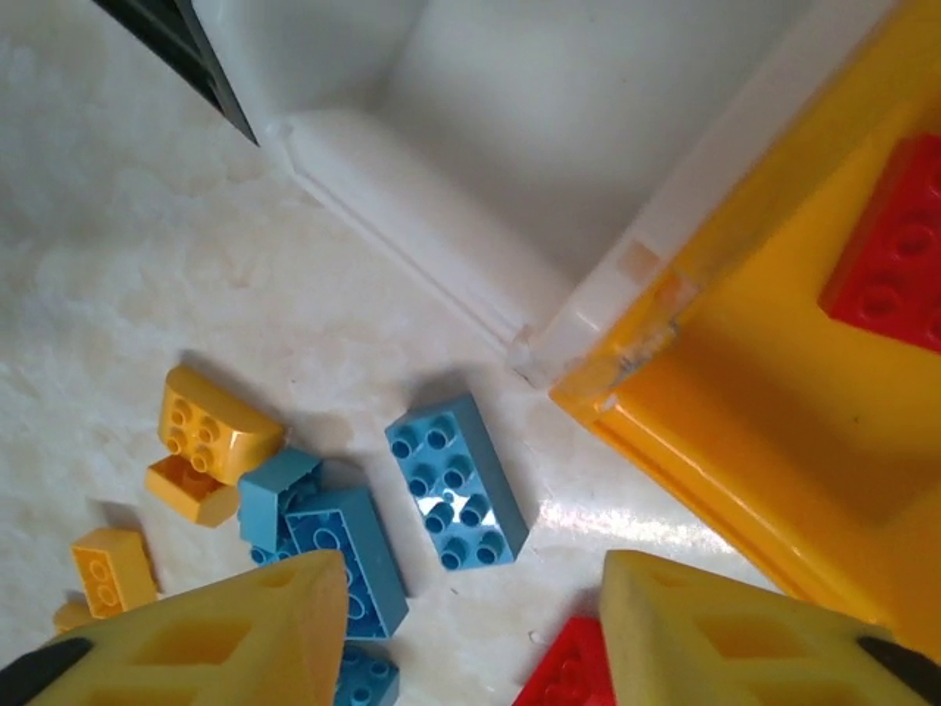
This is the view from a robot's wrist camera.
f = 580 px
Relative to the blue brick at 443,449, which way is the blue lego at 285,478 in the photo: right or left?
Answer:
Left
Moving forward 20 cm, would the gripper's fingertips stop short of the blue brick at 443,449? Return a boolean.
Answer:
False
